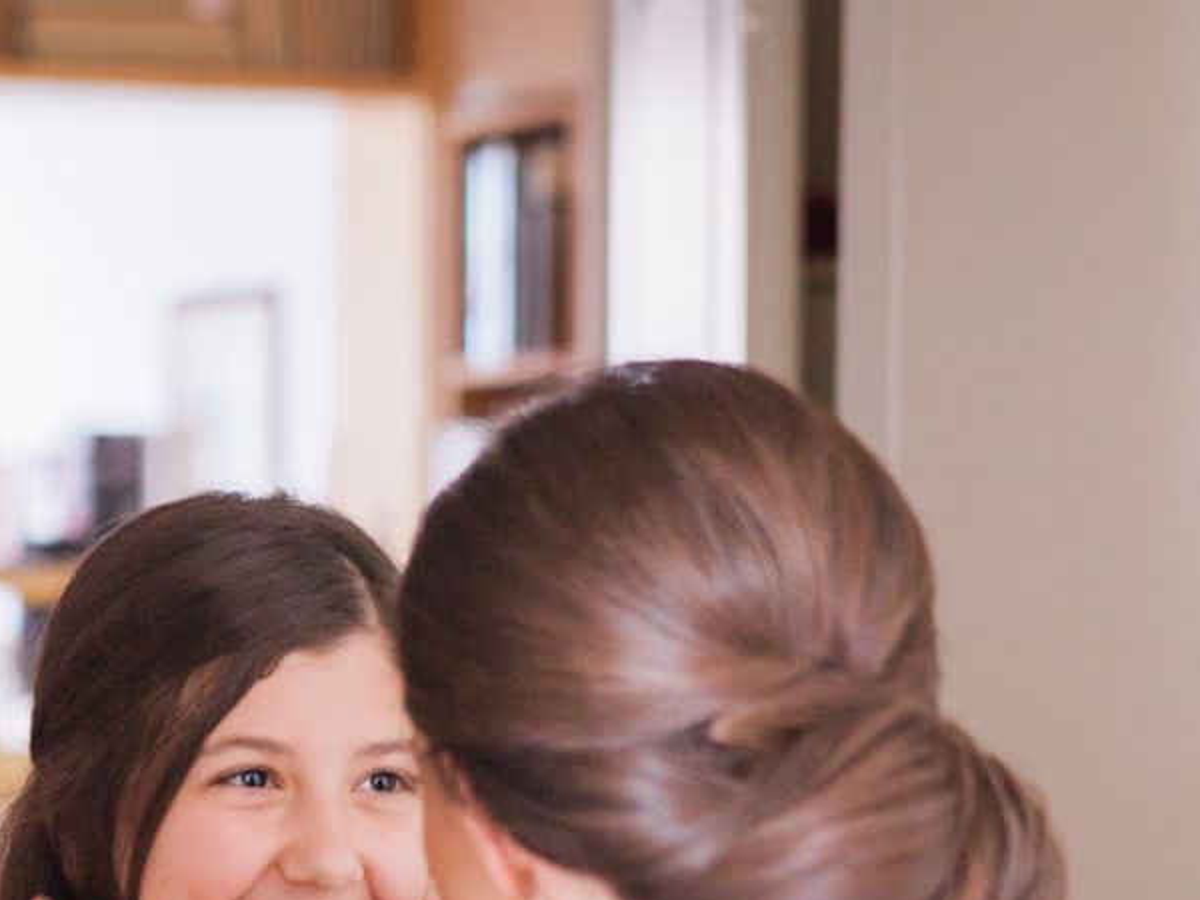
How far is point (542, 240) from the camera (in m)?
4.141
